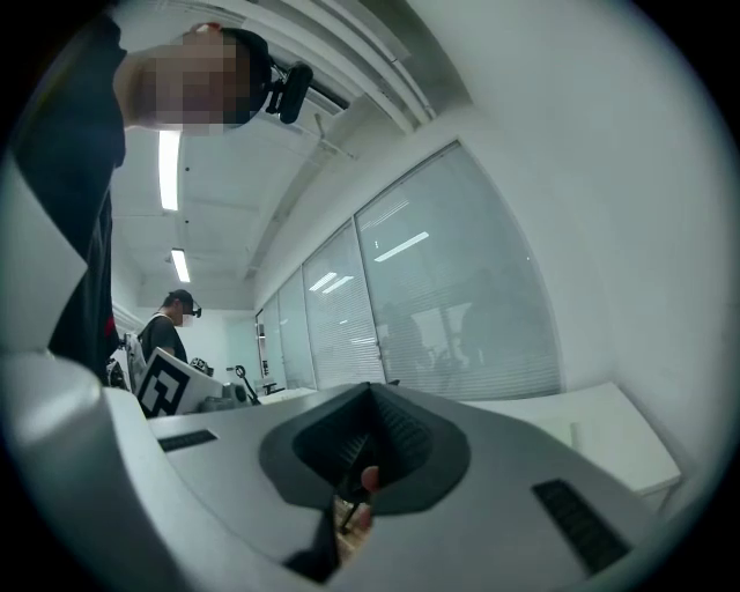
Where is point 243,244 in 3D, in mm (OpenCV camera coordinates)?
(-2528, -1007, 2915)

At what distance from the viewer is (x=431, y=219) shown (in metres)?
1.017

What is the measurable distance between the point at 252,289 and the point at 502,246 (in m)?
5.166

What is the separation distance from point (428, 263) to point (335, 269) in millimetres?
942

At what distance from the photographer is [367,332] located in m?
1.340

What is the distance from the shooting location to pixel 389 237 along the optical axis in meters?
1.243

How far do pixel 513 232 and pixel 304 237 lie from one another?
220.5 cm

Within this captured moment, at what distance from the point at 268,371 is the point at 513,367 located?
159.34 inches

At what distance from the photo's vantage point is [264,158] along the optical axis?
1626 millimetres

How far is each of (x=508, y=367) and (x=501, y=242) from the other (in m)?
0.626

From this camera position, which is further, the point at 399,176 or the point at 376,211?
the point at 376,211

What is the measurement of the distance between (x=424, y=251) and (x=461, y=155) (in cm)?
69.4

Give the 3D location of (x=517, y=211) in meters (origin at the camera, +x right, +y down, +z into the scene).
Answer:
(0.730, -0.425, 0.675)

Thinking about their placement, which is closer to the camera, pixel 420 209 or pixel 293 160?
pixel 420 209

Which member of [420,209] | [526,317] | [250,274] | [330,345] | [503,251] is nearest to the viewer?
[526,317]

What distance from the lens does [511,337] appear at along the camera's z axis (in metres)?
0.700

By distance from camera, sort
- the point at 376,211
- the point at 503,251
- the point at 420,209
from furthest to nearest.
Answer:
the point at 376,211 → the point at 420,209 → the point at 503,251

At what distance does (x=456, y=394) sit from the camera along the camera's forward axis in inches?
33.77

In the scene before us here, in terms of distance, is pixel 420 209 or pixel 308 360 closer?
pixel 420 209

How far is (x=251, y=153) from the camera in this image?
1.503 metres

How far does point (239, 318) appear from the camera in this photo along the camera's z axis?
3.709 metres

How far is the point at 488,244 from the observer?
2.605 ft

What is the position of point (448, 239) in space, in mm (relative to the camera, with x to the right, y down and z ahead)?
(444, -325, 946)
